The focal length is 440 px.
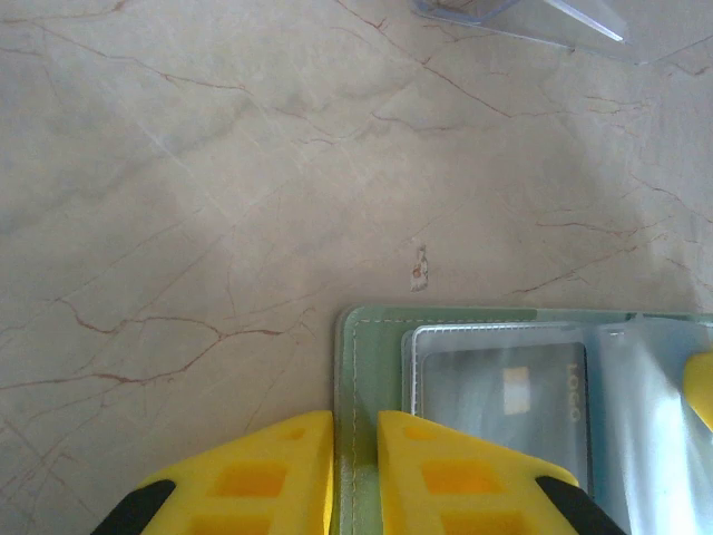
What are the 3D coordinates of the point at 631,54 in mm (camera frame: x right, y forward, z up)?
(98, 151, 75)

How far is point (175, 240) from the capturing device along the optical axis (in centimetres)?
8.2

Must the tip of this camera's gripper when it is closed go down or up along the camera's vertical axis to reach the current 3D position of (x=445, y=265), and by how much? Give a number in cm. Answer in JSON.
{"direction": "up", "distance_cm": 3.6}

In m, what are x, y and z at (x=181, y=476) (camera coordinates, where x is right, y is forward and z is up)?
(-0.025, 0.065, -0.031)

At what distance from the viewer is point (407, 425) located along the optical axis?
8.1 centimetres

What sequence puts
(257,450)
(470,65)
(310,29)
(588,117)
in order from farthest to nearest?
1. (588,117)
2. (470,65)
3. (310,29)
4. (257,450)

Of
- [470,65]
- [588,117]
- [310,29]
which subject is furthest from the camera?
[588,117]

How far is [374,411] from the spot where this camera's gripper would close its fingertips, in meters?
0.007

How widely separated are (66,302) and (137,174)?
26 mm

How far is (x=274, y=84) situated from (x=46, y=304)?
0.060 meters

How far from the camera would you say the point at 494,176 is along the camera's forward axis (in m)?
0.119

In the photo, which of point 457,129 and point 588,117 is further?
point 588,117

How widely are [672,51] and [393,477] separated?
0.617ft

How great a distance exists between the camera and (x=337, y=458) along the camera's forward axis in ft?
0.302

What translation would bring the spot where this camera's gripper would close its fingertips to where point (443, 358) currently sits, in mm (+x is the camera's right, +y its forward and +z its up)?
(21, 11, 14)

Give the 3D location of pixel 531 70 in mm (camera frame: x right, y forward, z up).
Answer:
(54, 128, 59)

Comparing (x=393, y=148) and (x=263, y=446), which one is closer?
(x=263, y=446)

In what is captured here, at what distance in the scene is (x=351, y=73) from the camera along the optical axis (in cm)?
10.1

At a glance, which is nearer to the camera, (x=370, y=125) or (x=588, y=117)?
(x=370, y=125)

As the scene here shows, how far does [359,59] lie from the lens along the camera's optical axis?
0.334ft

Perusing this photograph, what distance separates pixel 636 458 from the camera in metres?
0.121

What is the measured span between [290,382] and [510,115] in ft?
0.310

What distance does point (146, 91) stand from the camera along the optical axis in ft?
0.266

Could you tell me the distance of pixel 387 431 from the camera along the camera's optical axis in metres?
0.079

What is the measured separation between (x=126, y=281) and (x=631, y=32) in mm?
178

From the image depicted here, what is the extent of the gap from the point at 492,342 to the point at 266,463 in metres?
0.065

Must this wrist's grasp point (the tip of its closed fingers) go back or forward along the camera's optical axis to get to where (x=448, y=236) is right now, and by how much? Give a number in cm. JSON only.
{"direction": "forward", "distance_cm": 1.8}
